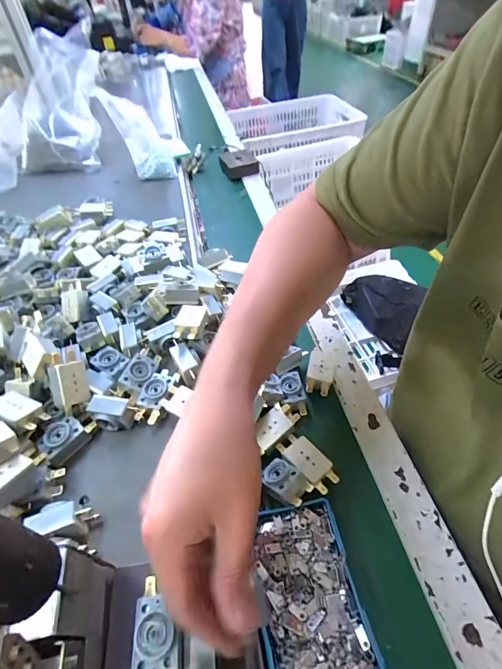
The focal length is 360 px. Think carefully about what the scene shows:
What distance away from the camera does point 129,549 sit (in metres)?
0.27

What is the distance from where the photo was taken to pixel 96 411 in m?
0.32

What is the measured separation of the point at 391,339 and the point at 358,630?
1.701 feet

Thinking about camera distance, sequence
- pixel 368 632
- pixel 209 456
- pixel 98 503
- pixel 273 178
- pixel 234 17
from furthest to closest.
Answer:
pixel 234 17 > pixel 273 178 > pixel 98 503 > pixel 368 632 > pixel 209 456

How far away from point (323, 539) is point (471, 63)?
329 mm

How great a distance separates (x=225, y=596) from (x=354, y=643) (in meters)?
0.12

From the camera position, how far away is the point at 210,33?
5.686 feet

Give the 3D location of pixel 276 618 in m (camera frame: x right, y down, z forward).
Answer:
(0.018, 0.195, 0.244)

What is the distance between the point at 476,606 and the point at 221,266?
16.33 inches

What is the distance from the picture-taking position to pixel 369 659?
22.7 centimetres

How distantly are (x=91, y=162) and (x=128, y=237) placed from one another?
1.007 feet

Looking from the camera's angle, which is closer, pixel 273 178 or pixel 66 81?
pixel 66 81

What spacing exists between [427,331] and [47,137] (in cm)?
73.6

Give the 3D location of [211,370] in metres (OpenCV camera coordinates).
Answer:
(-0.024, 0.022, 0.217)

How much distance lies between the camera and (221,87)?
1.76 meters

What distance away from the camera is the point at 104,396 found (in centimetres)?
33.2

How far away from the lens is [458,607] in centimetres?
25.5

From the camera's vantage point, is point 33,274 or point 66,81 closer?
point 33,274

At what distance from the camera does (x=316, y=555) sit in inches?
10.47

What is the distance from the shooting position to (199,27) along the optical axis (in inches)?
64.22

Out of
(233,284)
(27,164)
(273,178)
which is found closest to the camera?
(233,284)

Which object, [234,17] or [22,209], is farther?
[234,17]

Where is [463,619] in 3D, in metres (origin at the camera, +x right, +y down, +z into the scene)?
(0.150, 0.201, 0.251)
